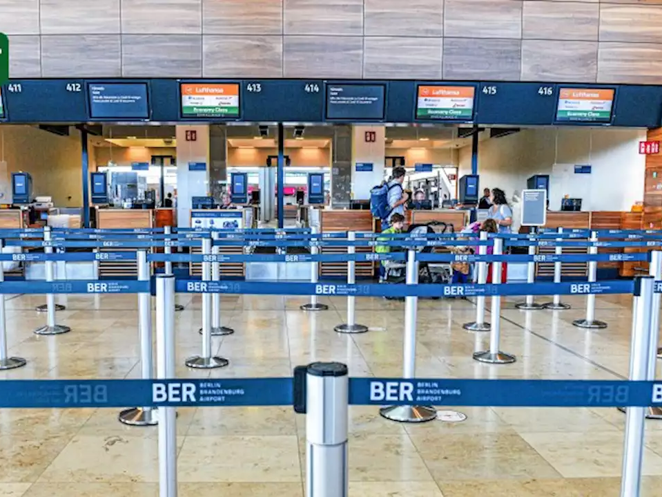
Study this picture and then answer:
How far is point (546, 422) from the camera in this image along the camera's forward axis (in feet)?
12.9

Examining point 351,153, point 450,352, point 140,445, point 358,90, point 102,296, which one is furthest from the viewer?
point 351,153

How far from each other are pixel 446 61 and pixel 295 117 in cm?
295

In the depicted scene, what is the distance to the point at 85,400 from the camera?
173 centimetres

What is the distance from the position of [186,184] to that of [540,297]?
359 inches

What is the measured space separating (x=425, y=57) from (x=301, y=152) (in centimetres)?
1162

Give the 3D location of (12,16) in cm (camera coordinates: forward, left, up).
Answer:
(1065, 570, 414)

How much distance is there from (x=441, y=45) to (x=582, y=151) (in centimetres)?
617

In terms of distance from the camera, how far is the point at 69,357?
5457 mm

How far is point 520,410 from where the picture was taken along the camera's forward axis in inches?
167

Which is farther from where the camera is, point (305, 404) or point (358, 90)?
point (358, 90)

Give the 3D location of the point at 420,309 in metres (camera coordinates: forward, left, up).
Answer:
(8.17, -1.23, -0.83)

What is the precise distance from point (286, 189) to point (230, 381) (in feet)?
69.8

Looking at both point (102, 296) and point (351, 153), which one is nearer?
point (102, 296)

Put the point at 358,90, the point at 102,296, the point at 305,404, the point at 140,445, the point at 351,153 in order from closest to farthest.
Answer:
1. the point at 305,404
2. the point at 140,445
3. the point at 102,296
4. the point at 358,90
5. the point at 351,153

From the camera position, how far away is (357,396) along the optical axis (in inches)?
61.8

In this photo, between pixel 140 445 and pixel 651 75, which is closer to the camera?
pixel 140 445

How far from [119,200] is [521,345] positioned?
1058cm

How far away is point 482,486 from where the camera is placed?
9.92 ft

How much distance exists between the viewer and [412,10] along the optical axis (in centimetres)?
1090

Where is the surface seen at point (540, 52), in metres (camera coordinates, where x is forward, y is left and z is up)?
(11.09, -3.89, 3.62)

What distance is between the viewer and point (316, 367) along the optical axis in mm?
1400

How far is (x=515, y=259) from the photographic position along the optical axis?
4991 mm
